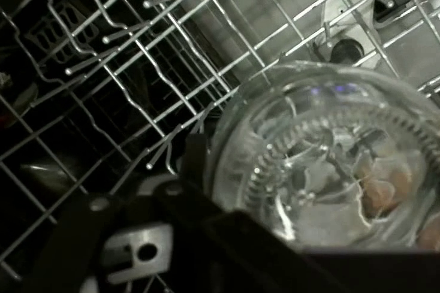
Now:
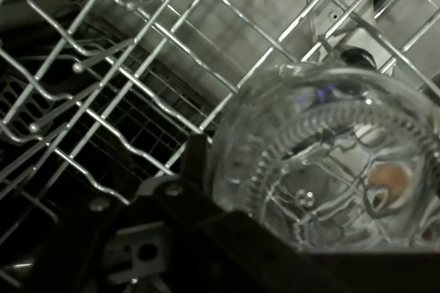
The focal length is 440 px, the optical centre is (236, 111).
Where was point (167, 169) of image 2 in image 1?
[186, 100]
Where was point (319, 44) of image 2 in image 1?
[323, 29]
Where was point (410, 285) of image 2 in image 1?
on the gripper
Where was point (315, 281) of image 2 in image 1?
on the gripper
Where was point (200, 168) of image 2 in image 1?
on the gripper
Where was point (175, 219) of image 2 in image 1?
on the gripper
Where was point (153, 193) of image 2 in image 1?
on the gripper
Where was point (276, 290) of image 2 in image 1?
on the gripper
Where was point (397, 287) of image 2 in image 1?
on the gripper
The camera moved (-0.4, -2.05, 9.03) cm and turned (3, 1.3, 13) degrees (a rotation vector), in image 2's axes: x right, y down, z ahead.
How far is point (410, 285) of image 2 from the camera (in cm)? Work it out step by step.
Match in image 1: it moves with the camera, so can't triangulate
Depth by eye ≈ 8.7 cm
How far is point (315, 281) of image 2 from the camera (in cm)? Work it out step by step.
Match in image 1: it moves with the camera, so can't triangulate
Depth by eye ≈ 7.7 cm
